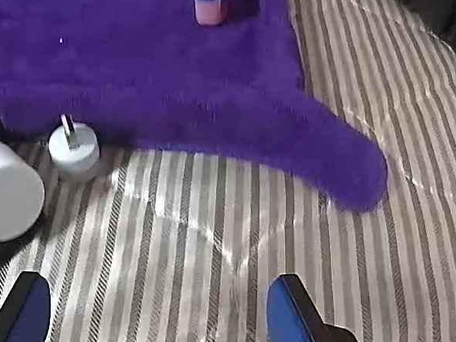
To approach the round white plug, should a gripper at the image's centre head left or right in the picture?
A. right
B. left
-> B
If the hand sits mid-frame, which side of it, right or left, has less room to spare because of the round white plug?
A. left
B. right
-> A
